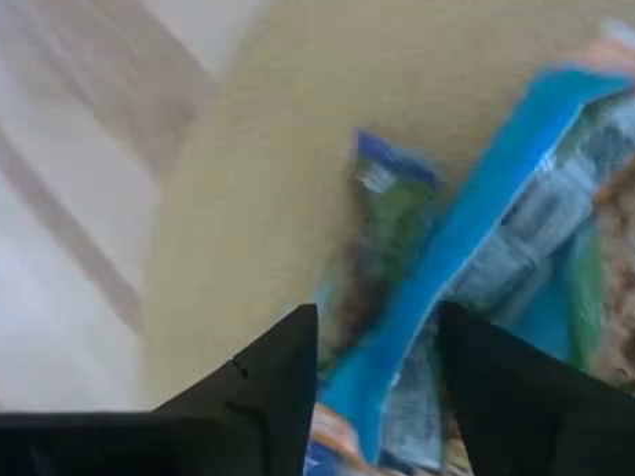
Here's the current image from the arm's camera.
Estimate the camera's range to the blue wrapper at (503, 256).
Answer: In camera coordinates, the blue wrapper at (503, 256) has a depth of 3.9 in.
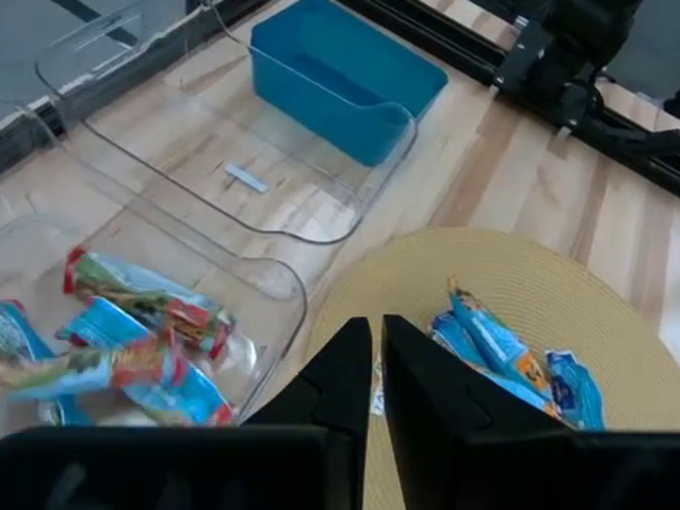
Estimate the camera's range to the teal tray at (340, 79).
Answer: In camera coordinates, the teal tray at (340, 79) has a depth of 22.2 in.
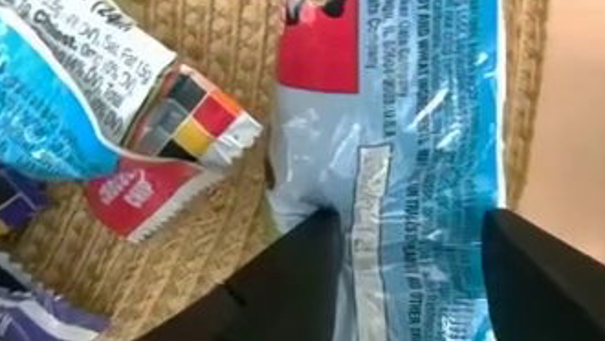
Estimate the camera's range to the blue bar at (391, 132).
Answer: In camera coordinates, the blue bar at (391, 132) has a depth of 3.6 in.
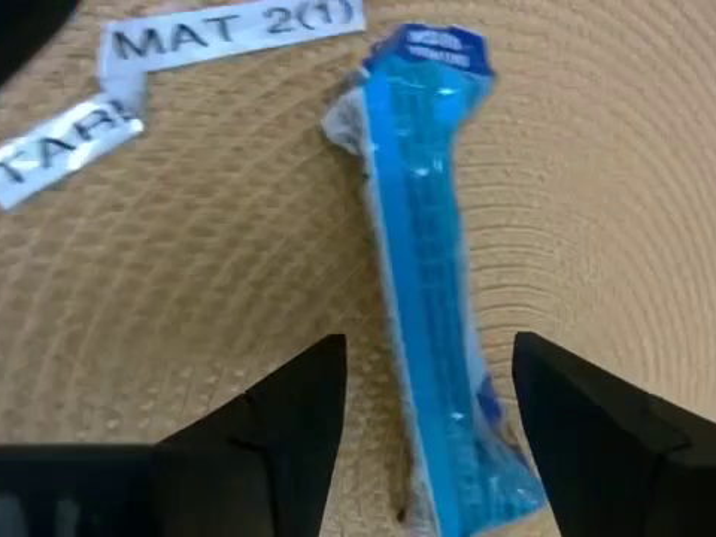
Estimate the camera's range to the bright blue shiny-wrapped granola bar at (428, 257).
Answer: In camera coordinates, the bright blue shiny-wrapped granola bar at (428, 257) has a depth of 3.7 in.
